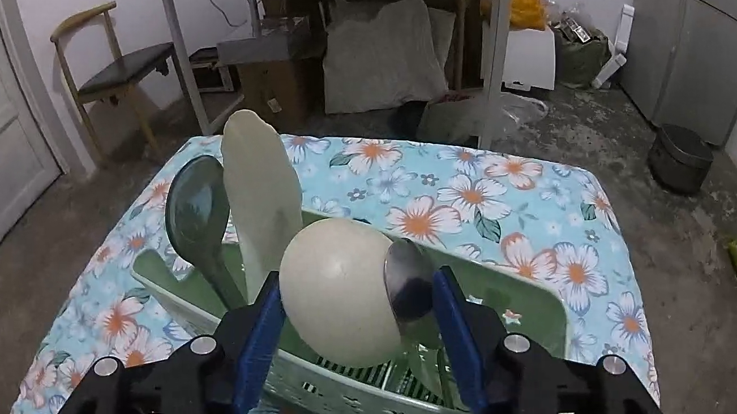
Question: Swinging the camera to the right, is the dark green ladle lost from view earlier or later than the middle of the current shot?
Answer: earlier

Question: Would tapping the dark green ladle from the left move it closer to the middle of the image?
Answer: yes

